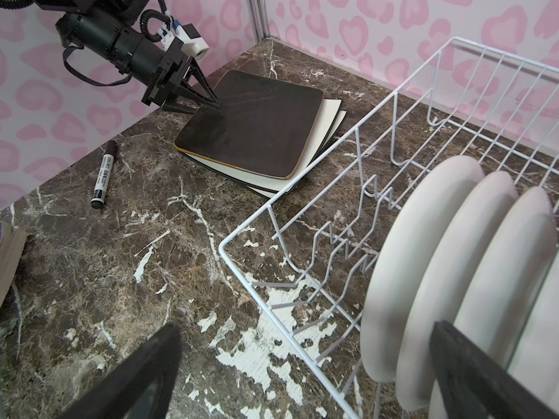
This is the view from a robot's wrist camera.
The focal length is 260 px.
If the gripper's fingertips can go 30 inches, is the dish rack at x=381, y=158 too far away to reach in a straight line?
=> no
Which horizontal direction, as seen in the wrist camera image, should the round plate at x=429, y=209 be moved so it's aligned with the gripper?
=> left
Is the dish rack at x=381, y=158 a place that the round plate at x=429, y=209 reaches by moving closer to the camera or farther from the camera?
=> farther
